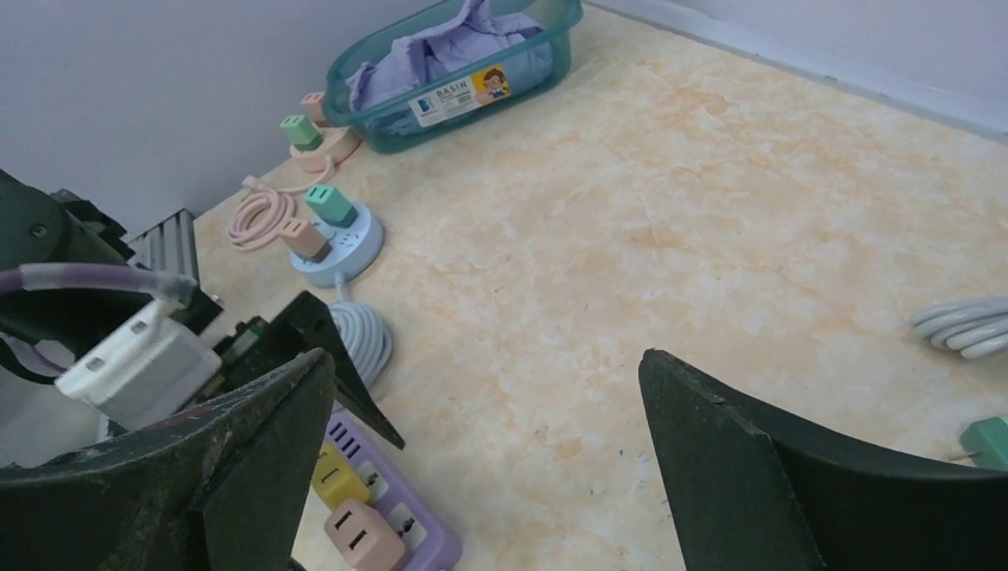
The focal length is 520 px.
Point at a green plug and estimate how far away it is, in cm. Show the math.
Pixel: (327, 201)
Edges: (312, 188), (350, 224)
Apparent size = √((350 − 312)² + (224 − 188)²) = 52 px
Real size ≈ 5.7 cm
Depth = focal length × real size / apparent size = 520 × 5.7 / 52 = 57.0 cm
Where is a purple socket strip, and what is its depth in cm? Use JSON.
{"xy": [432, 540], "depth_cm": 34.0}
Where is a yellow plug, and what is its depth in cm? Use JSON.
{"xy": [338, 484], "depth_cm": 33.6}
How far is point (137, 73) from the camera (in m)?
0.714
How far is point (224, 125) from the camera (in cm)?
80.2
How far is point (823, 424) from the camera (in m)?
0.332
